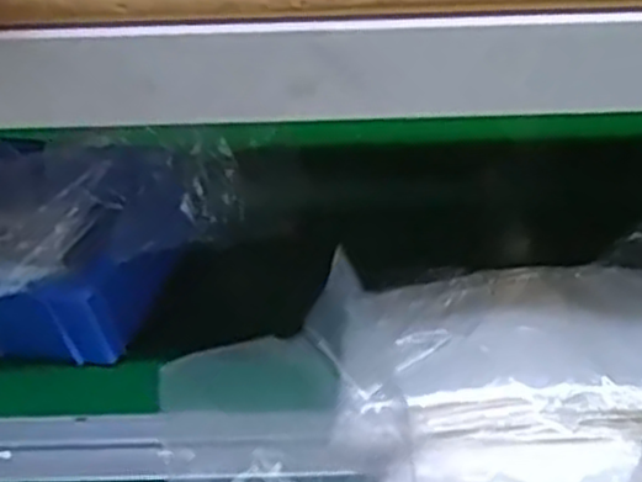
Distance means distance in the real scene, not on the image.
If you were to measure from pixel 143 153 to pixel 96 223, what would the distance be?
0.042 m

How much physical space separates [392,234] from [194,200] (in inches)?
7.86

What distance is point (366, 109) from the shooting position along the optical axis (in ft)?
1.226

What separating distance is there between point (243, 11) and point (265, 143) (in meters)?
0.226

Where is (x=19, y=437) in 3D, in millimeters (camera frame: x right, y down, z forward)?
(-155, 106, 526)

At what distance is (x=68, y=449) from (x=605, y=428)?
281 millimetres

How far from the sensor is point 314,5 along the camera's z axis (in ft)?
1.161

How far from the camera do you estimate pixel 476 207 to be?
0.659 meters

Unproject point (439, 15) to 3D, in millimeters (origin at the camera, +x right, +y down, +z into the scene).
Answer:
(45, -82, 346)

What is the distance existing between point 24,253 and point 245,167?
145 mm

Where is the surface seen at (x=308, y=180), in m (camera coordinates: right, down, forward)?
(-0.004, -0.037, 0.599)

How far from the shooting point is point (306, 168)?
23.44 inches

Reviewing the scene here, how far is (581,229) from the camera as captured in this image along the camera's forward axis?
2.246 ft

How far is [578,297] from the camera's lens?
476 millimetres

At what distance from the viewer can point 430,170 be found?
24.58 inches

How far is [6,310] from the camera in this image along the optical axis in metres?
0.530

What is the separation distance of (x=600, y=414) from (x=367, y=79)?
188 mm

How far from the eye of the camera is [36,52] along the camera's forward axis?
0.377m
